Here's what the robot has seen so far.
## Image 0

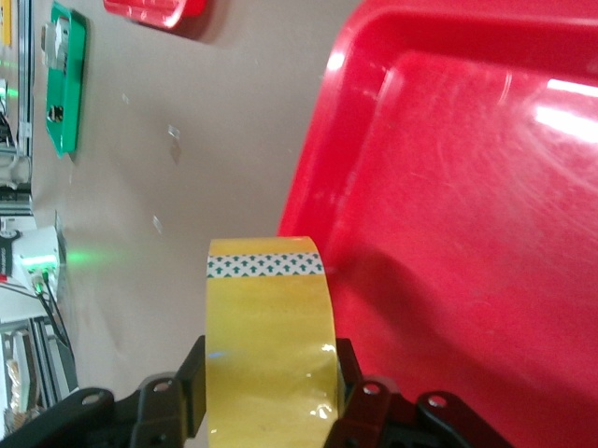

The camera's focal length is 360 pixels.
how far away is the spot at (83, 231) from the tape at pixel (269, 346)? Around 87.2 cm, point to point.
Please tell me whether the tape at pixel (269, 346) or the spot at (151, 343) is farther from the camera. The spot at (151, 343), I'd say.
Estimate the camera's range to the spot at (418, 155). 20.4 cm or so.
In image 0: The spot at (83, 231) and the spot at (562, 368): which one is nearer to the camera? The spot at (562, 368) is nearer the lens.
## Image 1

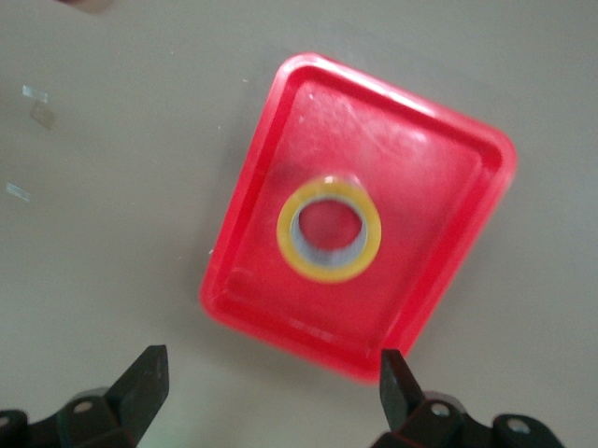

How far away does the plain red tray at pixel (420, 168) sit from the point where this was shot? The plain red tray at pixel (420, 168) sits about 40.4 cm away.
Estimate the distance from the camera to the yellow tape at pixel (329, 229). The camera is 43.7 cm from the yellow tape at pixel (329, 229).
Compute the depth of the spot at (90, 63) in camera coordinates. Estimated at 41.6 cm.
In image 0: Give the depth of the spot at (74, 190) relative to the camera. It's about 90.3 cm away.
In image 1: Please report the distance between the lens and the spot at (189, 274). The camera is 47.8 cm from the spot at (189, 274).
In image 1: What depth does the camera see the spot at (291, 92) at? It's about 39.0 cm away.
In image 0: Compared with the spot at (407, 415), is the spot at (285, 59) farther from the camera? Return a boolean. true
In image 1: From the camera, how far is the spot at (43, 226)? Close to 48.3 cm.
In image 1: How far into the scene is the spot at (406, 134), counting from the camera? The spot at (406, 134) sits about 39.5 cm away.
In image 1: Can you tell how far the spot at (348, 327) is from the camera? Close to 47.2 cm.
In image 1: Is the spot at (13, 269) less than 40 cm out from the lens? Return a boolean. false
